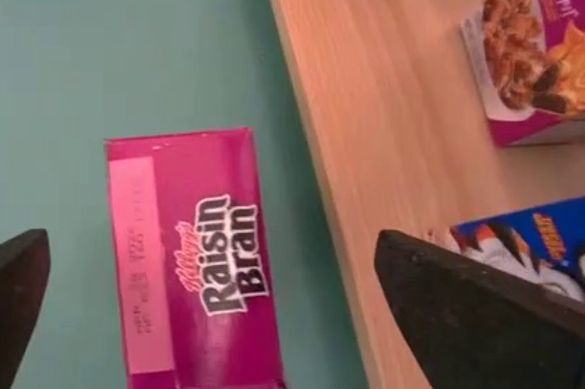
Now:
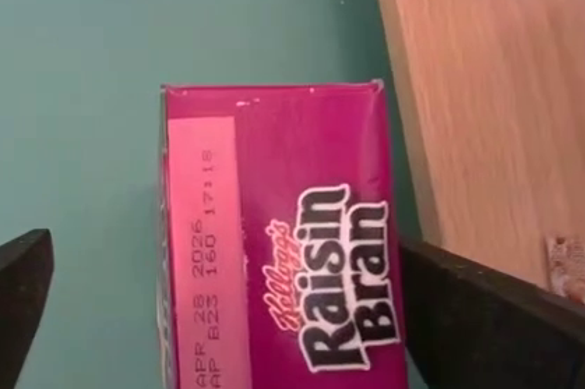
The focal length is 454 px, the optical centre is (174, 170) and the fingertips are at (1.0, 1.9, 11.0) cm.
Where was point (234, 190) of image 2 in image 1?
[154, 204]
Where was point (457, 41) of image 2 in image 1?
[343, 83]
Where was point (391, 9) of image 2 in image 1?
[293, 63]
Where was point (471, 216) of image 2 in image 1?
[364, 216]
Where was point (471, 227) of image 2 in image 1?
[365, 227]
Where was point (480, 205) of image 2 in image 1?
[371, 209]
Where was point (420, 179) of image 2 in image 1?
[323, 186]
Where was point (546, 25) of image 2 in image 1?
[410, 68]
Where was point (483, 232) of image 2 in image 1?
[374, 230]
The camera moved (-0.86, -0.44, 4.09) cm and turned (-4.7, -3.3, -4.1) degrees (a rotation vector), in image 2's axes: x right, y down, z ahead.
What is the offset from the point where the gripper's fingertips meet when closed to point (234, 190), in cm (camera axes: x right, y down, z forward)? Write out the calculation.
Match in image 1: (154, 204)
Lens distortion: small
Corrected for the turn = (154, 204) rotated by (4.7, 3.3, 4.1) degrees = (179, 166)
Parallax in x = 179 − 234 = -55 px
Pixels from centre = 179 − 174 = 5 px
Depth = (focal length × move right − pixels from centre × move ahead) ÷ parallax = (454 × (-0.86) − 5 × 4.09) ÷ (-55) = (-390.44 − 20.45) ÷ (-55) = -410.89 ÷ (-55) = 7.5 cm
Right of the camera = (x − centre x) × depth ÷ focal length = (234 − 174) × 7.5 ÷ 454 = 1.0 cm
Down from the camera = (y − centre y) × depth ÷ focal length = (190 − 170) × 7.5 ÷ 454 = 0.3 cm
Offset = (right, down, depth) − fingertips = (1.0, 0.3, 7.5) − (1.0, 1.9, 11.0) = (0.0, -1.6, -3.5) cm
Would the fingertips close on that exact spot? no
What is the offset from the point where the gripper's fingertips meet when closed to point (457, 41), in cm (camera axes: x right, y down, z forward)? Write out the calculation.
Match in image 1: (343, 83)
Lens distortion: small
Corrected for the turn = (343, 83) rotated by (4.7, 3.3, 4.1) degrees = (384, 55)
Parallax in x = 384 − 457 = -73 px
Pixels from centre = 384 − 174 = 210 px
Depth = (focal length × move right − pixels from centre × move ahead) ÷ parallax = (454 × (-0.86) − 210 × 4.09) ÷ (-73) = (-390.44 − 858.9) ÷ (-73) = -1249.34 ÷ (-73) = 17.1 cm
Right of the camera ≈ 10.8 cm
Down from the camera ≈ -5.0 cm
Offset = (right, down, depth) − fingertips = (10.8, -5.0, 17.1) − (1.0, 1.9, 11.0) = (9.8, -6.9, 6.1) cm
Would the fingertips close on that exact spot? no
